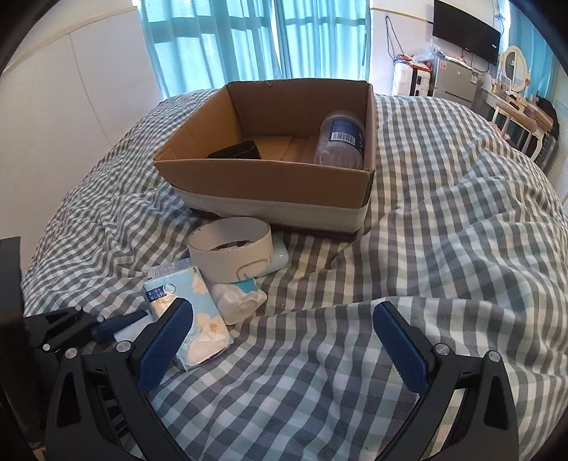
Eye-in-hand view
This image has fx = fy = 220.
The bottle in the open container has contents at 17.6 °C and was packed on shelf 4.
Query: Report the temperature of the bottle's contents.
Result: 17.6 °C
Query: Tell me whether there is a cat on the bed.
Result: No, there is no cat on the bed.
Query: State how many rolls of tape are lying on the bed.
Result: one
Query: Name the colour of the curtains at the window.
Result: light blue
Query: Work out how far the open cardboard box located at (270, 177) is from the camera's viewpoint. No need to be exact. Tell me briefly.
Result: About 17 centimetres from the camera.
